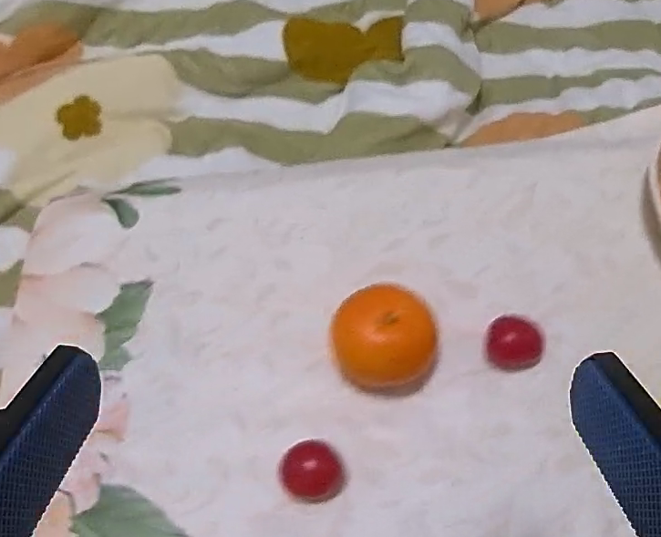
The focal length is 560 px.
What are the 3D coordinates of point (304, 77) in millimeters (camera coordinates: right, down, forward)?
(-35, -257, 729)

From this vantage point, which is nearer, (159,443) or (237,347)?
(159,443)

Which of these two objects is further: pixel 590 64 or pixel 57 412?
pixel 590 64

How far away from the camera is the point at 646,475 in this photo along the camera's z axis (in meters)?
0.078

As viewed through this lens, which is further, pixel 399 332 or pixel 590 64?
pixel 590 64

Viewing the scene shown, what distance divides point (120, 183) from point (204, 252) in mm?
346

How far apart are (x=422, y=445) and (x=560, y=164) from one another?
0.238 m

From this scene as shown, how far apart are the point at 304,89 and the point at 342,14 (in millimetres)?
196

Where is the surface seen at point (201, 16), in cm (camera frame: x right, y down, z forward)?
(-20.3, -38.4, 79.1)

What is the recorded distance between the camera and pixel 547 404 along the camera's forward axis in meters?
0.302

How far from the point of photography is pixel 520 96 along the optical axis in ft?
2.320

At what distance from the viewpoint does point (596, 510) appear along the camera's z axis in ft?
0.868

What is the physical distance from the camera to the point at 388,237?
37.2cm

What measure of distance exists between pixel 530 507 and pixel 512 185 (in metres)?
0.225

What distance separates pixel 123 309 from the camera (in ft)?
1.149

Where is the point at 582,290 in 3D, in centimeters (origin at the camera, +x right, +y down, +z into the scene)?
(16.2, 1.8, 33.9)

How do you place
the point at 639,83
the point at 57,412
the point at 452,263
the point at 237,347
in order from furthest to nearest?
1. the point at 639,83
2. the point at 452,263
3. the point at 237,347
4. the point at 57,412

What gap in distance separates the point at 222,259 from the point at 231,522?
0.171 metres

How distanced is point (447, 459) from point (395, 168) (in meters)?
0.214

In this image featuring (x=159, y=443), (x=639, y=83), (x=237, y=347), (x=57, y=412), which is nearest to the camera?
(x=57, y=412)

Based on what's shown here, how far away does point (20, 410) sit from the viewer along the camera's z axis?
84 mm

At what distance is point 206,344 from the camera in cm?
33.5

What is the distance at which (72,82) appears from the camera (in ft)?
2.289
